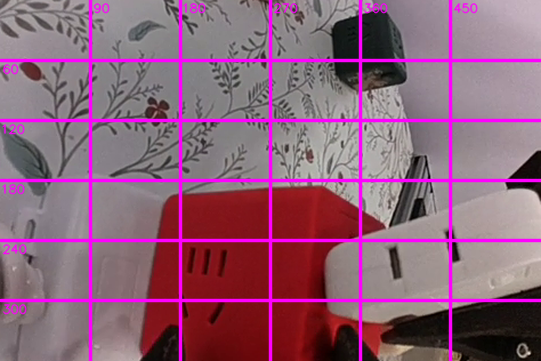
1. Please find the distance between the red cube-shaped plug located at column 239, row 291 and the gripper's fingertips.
0.6 in
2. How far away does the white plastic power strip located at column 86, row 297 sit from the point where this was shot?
3.9 in
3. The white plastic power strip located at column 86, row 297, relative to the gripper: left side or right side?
left
